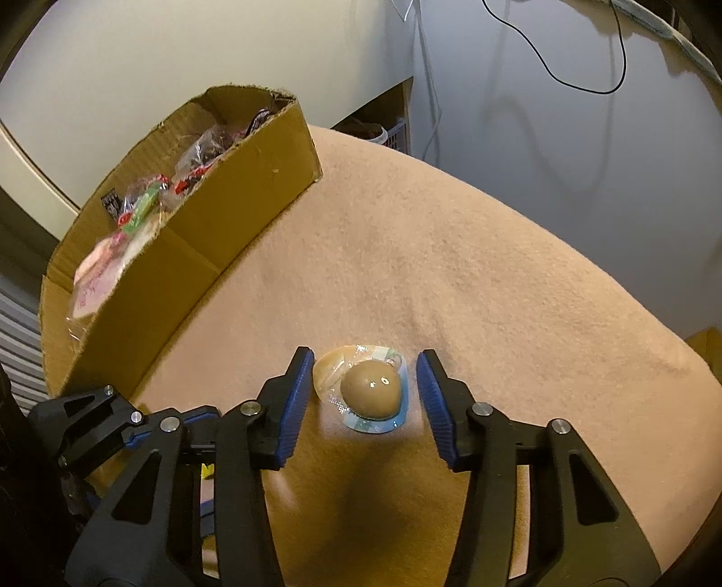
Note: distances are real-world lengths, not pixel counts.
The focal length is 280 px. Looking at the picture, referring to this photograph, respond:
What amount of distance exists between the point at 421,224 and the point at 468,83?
0.483 meters

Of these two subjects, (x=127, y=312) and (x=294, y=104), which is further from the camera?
(x=294, y=104)

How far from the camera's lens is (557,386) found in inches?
4.14

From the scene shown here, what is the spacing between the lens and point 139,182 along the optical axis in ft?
0.552

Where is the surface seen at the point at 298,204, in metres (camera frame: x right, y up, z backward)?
(-0.042, 0.054, -0.176)

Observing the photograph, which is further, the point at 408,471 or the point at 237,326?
the point at 237,326

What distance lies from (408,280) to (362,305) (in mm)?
27

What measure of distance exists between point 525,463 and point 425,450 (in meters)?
0.054

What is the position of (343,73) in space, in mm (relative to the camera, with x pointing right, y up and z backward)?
(-32, 352, -361)

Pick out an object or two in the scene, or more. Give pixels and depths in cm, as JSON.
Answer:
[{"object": "cardboard box", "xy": [216, 216], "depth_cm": 13.2}, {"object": "tan cloth", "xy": [451, 252], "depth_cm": 14.3}, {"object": "sealed brown egg pack", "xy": [370, 390], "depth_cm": 11.1}]

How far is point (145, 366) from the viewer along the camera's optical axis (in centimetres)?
13.8

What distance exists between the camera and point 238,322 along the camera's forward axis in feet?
0.486

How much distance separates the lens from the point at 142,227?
14.7 centimetres

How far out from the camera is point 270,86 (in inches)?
11.45

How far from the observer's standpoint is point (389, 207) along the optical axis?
0.162m

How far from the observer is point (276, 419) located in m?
0.074

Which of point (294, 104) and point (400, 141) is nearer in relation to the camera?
point (294, 104)

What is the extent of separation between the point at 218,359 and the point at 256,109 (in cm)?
18.4
